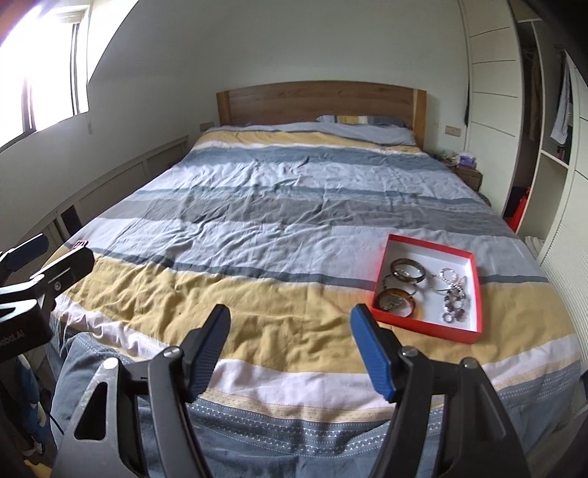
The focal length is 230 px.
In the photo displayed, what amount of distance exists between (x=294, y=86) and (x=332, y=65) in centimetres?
38.1

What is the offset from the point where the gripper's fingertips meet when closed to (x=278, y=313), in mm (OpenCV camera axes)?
(-22, 71, 232)

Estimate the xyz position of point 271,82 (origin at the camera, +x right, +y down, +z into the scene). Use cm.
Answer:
(-17.0, -144.7, 159.4)

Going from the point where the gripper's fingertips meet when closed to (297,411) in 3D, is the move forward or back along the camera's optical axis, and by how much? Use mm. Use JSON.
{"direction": "forward", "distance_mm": 100}

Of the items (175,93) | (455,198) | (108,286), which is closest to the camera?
(108,286)

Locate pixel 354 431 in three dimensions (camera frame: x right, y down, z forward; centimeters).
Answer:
(7.9, 22.7, 20.2)

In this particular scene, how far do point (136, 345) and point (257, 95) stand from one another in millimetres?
2036

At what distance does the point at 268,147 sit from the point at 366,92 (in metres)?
1.008

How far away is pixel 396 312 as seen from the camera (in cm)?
34.5

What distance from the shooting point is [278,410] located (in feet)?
0.760

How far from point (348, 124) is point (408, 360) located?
1809mm

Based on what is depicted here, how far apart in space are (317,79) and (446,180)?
1388 mm

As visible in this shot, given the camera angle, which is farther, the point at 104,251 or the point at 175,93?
the point at 175,93

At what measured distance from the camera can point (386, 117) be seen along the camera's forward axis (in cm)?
152.1

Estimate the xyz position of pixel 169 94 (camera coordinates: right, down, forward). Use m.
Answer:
(-1.164, -1.471, 1.558)

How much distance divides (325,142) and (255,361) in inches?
55.14

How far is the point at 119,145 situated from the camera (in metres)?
1.225

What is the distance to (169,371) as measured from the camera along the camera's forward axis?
6.3 centimetres

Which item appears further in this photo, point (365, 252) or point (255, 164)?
point (255, 164)

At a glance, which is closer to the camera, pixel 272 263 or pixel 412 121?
pixel 272 263

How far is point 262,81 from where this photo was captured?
159.5cm

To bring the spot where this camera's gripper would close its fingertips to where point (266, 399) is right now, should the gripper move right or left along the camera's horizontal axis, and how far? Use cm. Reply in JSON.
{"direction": "left", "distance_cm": 3.3}

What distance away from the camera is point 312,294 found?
388 millimetres

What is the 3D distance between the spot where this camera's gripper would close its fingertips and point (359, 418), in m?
0.212

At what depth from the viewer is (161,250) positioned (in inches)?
20.07

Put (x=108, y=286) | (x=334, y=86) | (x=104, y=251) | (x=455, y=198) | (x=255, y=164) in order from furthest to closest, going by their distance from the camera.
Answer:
(x=334, y=86) → (x=255, y=164) → (x=455, y=198) → (x=104, y=251) → (x=108, y=286)

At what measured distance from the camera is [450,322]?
30.9 cm
